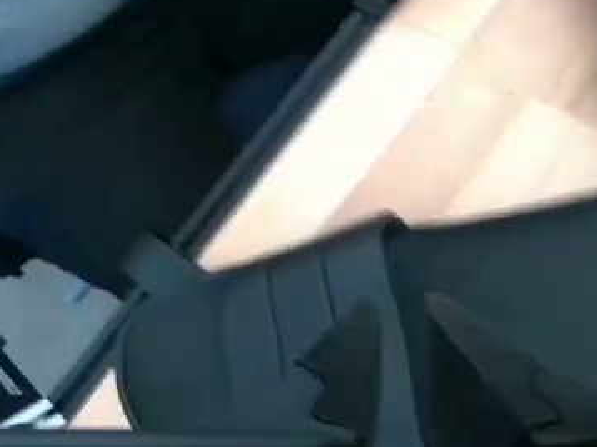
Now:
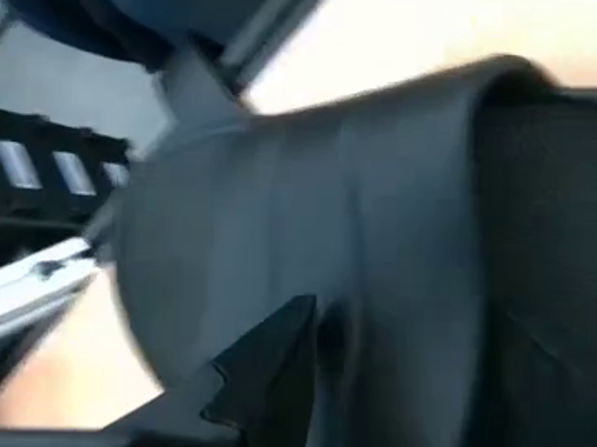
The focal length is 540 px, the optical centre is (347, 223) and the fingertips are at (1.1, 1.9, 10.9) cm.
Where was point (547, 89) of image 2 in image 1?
[400, 230]
